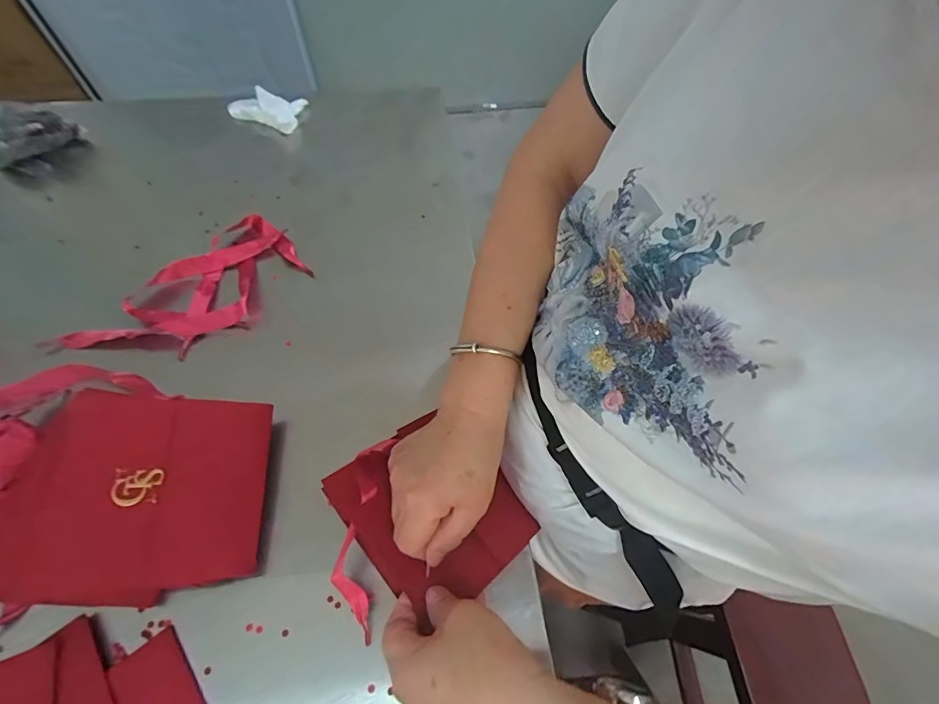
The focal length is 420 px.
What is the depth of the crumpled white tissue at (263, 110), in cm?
64.2
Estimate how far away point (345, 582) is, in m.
0.315
